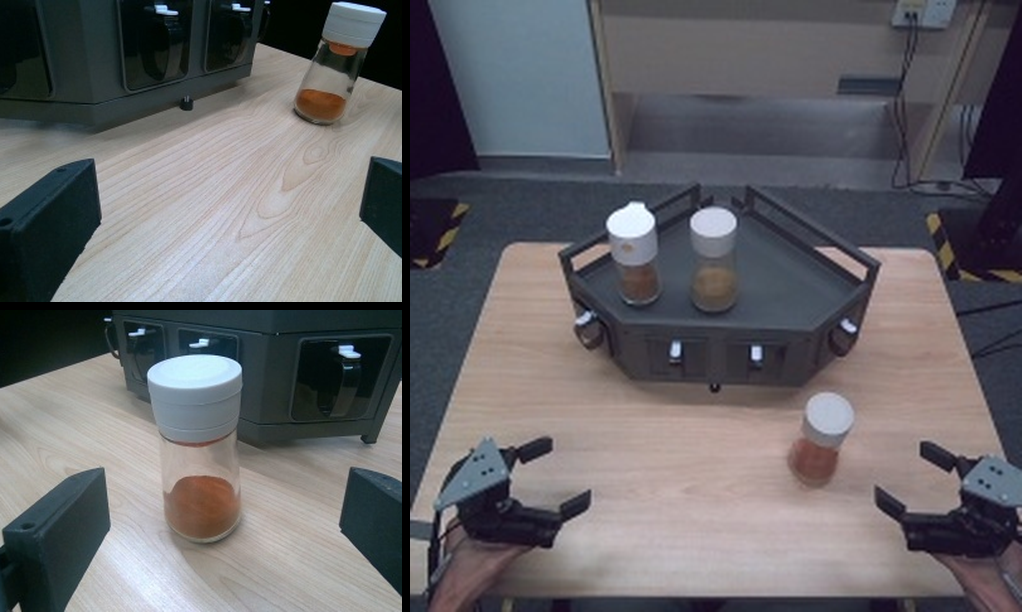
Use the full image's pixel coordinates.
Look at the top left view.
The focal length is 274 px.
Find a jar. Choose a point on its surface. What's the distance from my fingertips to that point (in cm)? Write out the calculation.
Where the fingertips would meet: at (224, 169), depth ≈ 11.4 cm
Jar: at (339, 63), depth ≈ 30.0 cm
Forward = object depth - fingertip depth = 30.0 - 11.4 = 18.6 cm
Right of the fingertips ≈ 14.4 cm
Down from the fingertips ≈ -10.5 cm
Total distance = sqrt(forward^2 + right^2 + down^2) = sqrt(18.6^2 + 14.4^2 + (-10.5)^2) = 25.8 cm
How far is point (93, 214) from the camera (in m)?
0.095
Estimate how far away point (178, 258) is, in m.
0.169
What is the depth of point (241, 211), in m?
0.207
